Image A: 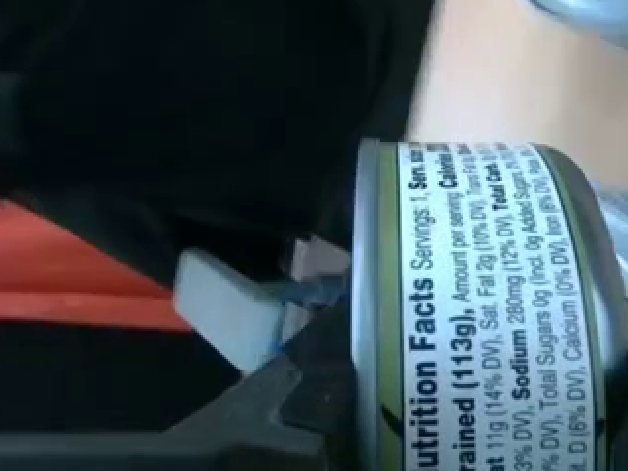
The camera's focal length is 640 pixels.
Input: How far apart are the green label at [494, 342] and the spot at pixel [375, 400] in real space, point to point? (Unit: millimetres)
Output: 16 millimeters.
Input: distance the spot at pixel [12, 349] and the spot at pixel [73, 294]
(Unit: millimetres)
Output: 357 millimeters.
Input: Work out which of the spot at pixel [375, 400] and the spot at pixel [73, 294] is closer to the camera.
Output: The spot at pixel [375, 400].
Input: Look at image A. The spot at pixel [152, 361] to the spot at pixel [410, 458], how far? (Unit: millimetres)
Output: 1412 millimeters.
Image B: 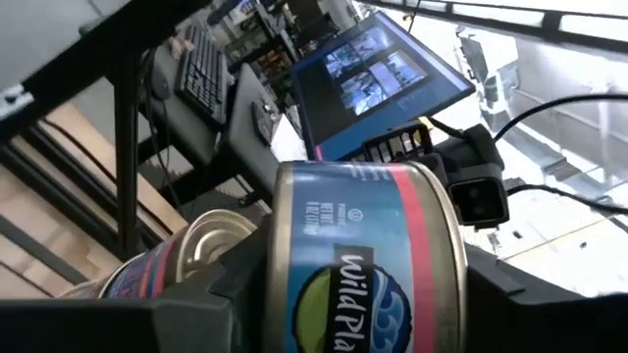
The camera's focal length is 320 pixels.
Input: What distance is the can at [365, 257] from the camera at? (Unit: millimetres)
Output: 73 millimeters.
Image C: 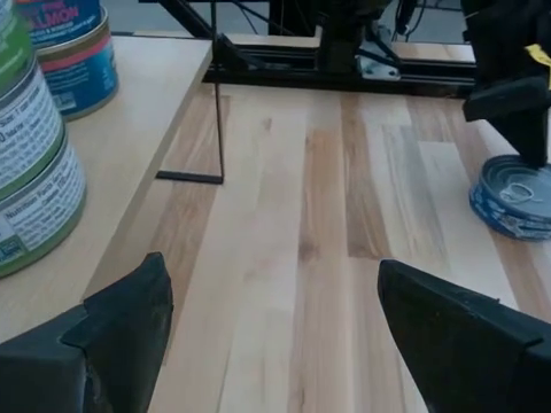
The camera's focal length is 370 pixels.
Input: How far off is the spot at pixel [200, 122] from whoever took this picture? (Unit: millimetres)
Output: 471 millimeters.
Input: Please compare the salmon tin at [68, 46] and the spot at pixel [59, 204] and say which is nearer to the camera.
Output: The spot at pixel [59, 204].
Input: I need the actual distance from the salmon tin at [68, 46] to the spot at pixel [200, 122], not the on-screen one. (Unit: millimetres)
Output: 286 millimeters.
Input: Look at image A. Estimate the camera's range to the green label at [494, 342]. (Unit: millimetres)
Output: 77 millimeters.
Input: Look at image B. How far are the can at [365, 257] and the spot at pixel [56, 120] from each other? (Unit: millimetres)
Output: 584 millimeters.
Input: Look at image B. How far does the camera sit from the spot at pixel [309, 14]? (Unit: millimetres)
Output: 3305 millimeters.
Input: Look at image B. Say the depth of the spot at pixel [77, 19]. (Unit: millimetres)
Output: 1655 millimeters.
